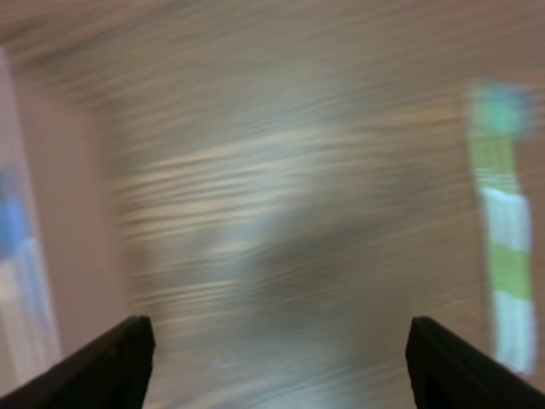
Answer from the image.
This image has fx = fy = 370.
- At what distance from the camera does point <140, 185> appear?
A. 26.0 centimeters B. 3.0 centimeters C. 6.2 centimeters D. 12.7 centimeters
- A.
- Depth to point <239, 303>, please.
A. 14.9 centimeters B. 43.8 centimeters C. 25.6 centimeters
- C.
- How far off is point <220, 40> from whoever took this picture?
A. 41.8 centimeters B. 16.1 centimeters C. 26.0 centimeters D. 10.0 centimeters
- C.
- Does the gap between the lens and point <539, 183> exceed 10 centimeters?
A. No B. Yes
- B.
- How far does the camera sit from point <183, 303>?
A. 25.7 centimeters B. 37.8 centimeters
- A.
